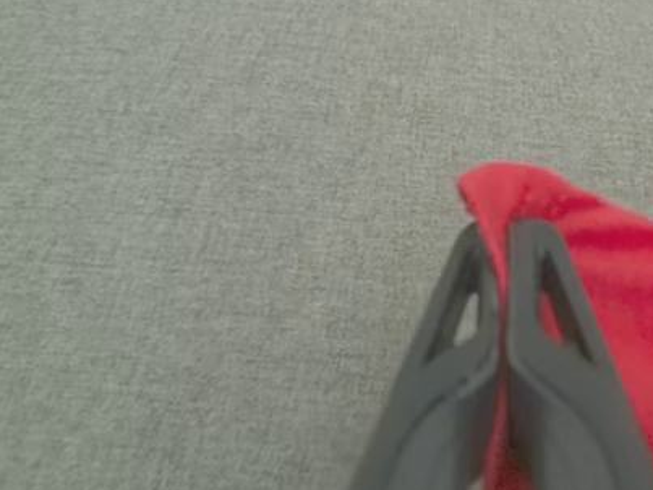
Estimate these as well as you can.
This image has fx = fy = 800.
Depth estimate for the spot at column 415, row 179, please.
=> Looks like 19 cm.
Depth estimate for the spot at column 193, row 242, please.
=> Looks like 18 cm.
Depth estimate for the spot at column 128, row 39, please.
=> Looks like 23 cm.
Depth estimate for the spot at column 65, row 208, please.
=> Looks like 19 cm.
Depth estimate for the spot at column 475, row 18, please.
=> Looks like 23 cm.
